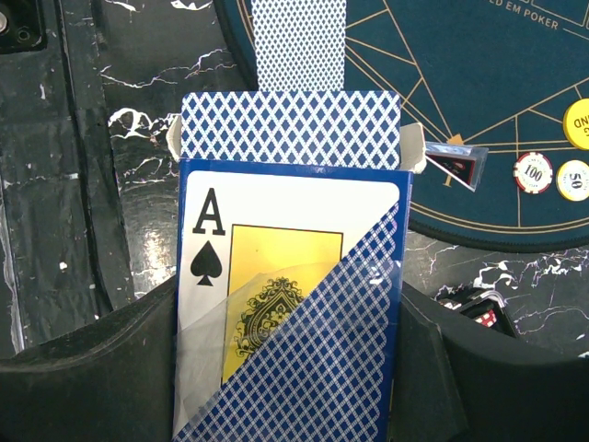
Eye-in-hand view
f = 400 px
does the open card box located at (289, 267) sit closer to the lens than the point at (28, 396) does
Nope.
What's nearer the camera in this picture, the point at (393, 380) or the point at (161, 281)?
The point at (393, 380).
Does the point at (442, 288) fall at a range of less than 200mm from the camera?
Nope.
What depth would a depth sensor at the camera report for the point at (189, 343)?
110mm.
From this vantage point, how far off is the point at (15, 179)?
334mm.
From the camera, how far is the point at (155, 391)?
98mm.
